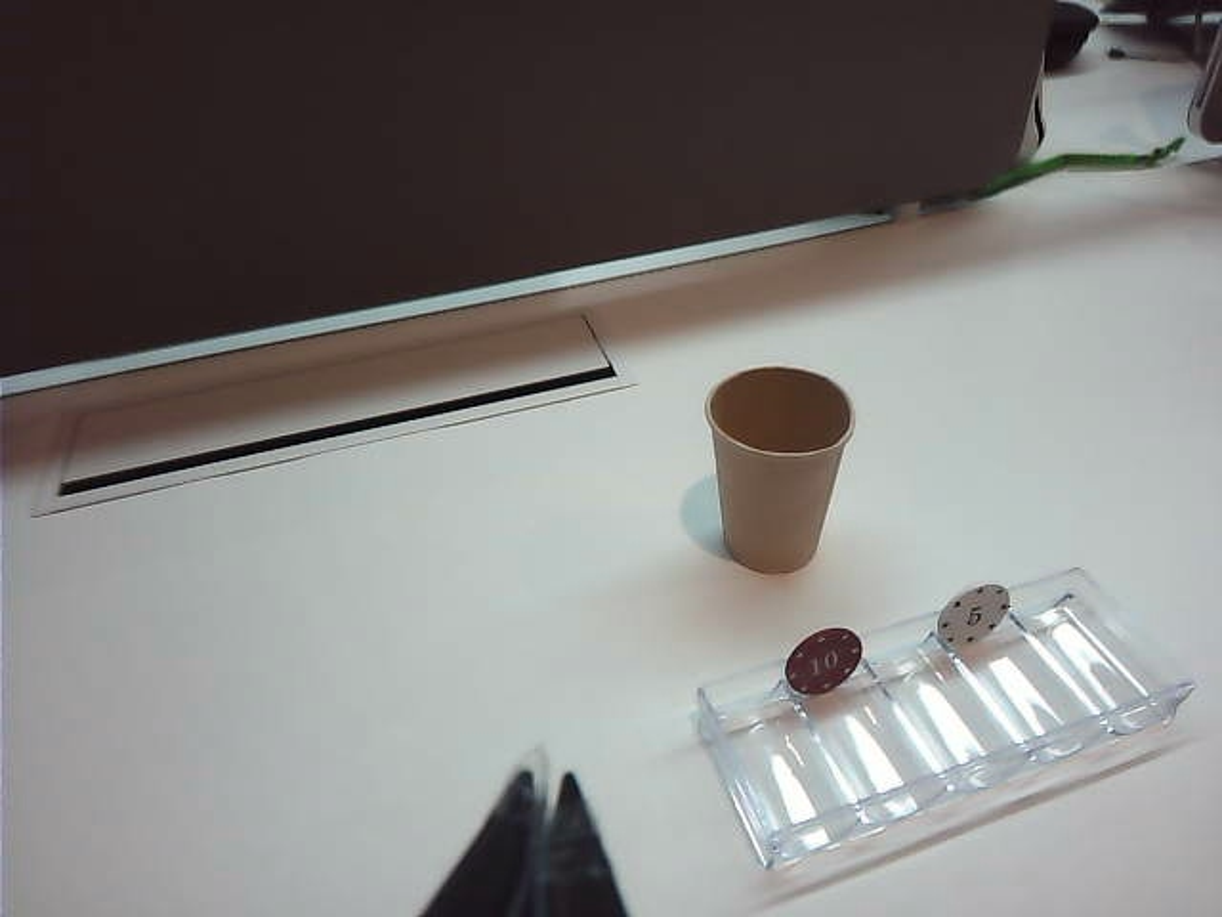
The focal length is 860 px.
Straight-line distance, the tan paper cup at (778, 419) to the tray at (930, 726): 173 millimeters.
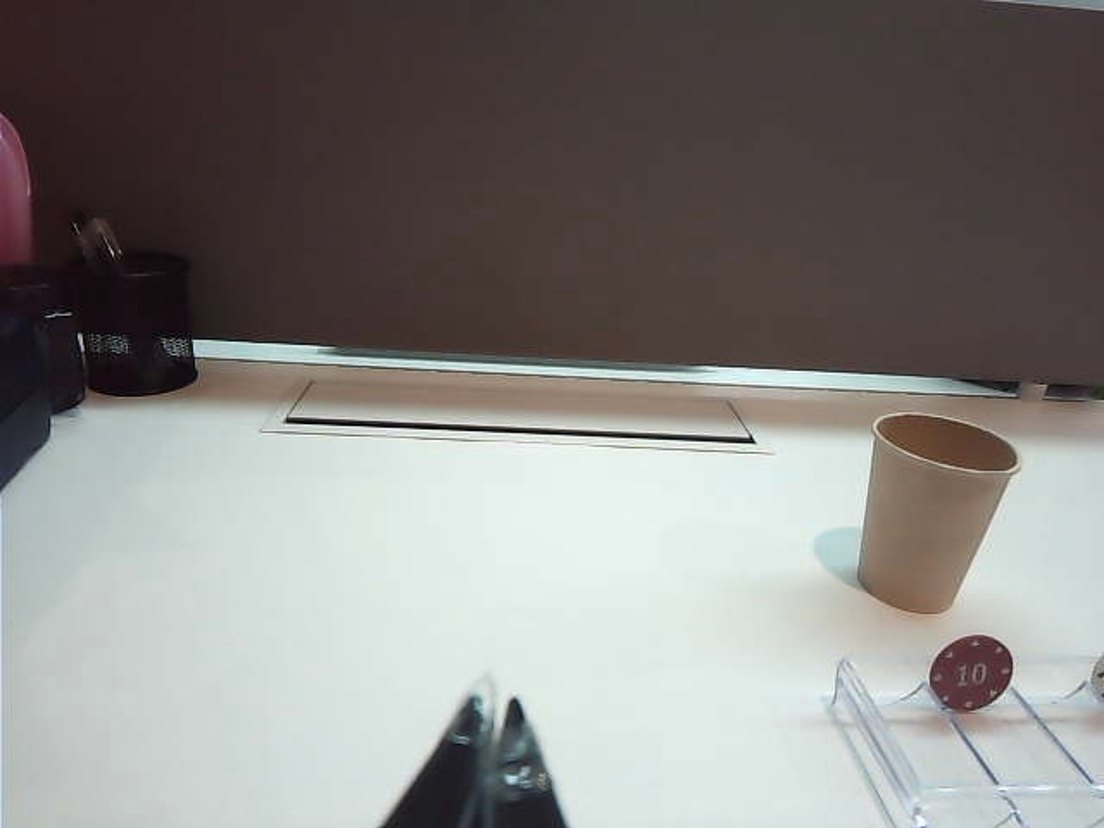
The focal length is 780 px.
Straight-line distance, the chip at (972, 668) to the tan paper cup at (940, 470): 95 millimeters.
